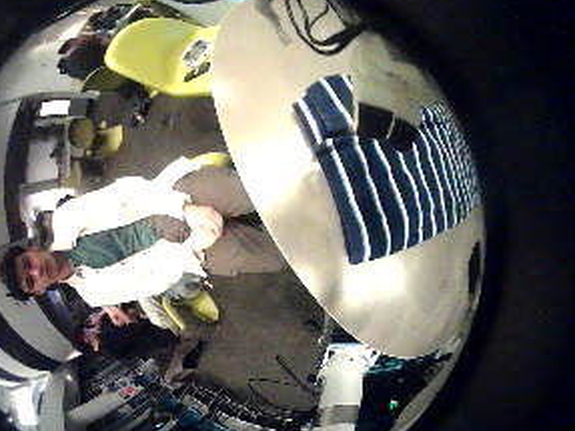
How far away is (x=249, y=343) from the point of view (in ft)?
3.94

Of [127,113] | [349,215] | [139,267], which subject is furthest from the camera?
[127,113]

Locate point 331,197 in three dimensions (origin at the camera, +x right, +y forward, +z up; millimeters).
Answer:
(51, 185, 21)

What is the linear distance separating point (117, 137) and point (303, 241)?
9.045 ft

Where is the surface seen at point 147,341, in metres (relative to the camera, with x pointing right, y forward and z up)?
(-0.838, 0.469, -0.873)

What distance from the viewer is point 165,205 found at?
1.241 feet

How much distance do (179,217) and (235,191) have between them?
208 millimetres

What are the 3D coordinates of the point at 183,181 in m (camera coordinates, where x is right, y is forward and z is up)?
(-0.333, 0.418, 0.129)

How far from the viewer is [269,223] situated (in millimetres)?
200

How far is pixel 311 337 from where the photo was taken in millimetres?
1090

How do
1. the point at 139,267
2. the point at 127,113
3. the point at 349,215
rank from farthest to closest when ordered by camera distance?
the point at 127,113 → the point at 139,267 → the point at 349,215

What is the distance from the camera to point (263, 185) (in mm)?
195

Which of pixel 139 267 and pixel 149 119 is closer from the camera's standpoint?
pixel 139 267

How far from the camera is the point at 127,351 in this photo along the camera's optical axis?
1.017 ft

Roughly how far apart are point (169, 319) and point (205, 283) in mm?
496

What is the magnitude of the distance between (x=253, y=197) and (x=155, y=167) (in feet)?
5.36

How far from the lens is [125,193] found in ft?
1.05

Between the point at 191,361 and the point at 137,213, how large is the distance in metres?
1.24

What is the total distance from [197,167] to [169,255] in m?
0.35

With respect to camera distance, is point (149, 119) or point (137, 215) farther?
point (149, 119)

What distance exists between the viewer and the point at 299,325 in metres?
1.09

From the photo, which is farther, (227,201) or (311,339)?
(311,339)

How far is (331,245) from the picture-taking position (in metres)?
0.19
